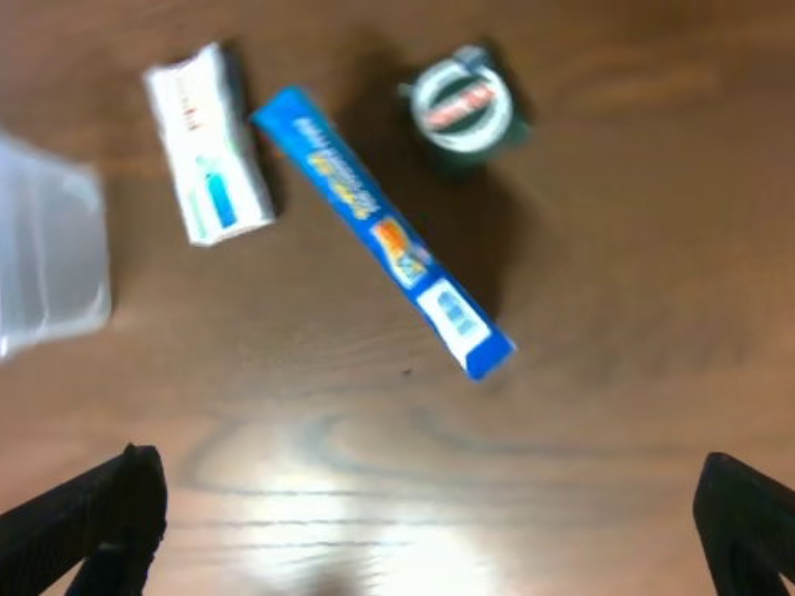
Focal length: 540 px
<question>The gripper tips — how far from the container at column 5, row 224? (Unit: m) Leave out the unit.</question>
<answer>0.307</answer>
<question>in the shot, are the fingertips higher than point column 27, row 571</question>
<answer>yes</answer>
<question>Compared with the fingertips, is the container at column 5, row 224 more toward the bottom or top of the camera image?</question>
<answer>top</answer>
